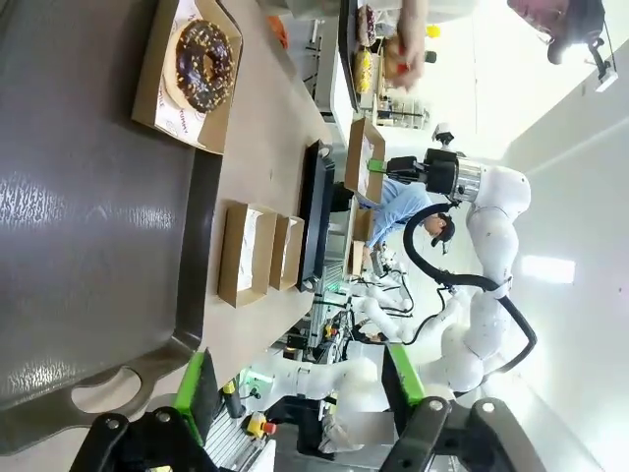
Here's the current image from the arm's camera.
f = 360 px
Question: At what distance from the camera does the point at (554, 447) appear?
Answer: ~1896 millimeters

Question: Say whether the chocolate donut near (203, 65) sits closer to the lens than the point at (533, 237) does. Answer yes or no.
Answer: yes

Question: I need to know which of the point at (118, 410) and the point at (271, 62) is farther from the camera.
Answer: the point at (271, 62)

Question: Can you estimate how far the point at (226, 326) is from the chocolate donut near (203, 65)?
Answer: ~384 millimeters

